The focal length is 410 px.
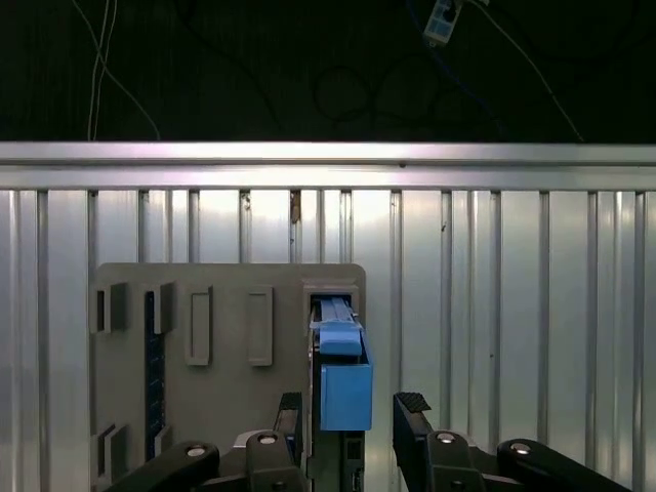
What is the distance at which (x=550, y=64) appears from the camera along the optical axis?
3.813 feet

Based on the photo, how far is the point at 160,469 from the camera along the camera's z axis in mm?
99

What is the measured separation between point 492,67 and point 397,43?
0.283 m

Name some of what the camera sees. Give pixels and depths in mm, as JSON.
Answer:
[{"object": "holder", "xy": [227, 319], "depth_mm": 310}]

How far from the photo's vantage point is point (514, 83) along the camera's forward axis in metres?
1.161

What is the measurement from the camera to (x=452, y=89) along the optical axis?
1158mm

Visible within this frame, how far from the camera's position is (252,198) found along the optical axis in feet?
1.053

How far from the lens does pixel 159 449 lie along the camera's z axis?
0.290 meters

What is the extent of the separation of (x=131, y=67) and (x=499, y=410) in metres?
1.257

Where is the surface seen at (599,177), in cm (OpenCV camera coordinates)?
(22.0, -5.9, 32.4)

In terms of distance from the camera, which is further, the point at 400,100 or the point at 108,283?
the point at 400,100

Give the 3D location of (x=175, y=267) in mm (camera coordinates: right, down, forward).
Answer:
(-115, 13, 311)

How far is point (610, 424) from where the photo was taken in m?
0.328

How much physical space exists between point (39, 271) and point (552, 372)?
1.379ft

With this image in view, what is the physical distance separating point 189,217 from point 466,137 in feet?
3.394

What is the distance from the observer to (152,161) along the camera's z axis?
319mm

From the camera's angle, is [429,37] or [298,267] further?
[429,37]
